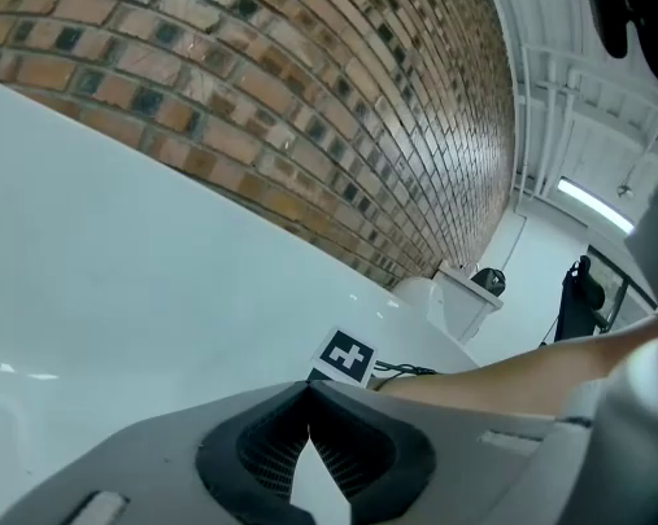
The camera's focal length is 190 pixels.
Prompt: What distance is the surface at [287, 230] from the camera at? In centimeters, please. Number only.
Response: 44.5

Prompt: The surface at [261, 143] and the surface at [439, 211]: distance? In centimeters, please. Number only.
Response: 89.8

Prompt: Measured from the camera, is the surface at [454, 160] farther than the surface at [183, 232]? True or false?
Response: True

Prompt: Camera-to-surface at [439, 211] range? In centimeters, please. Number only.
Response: 91.9

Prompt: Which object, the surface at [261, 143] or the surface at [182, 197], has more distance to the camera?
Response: surface at [261, 143]

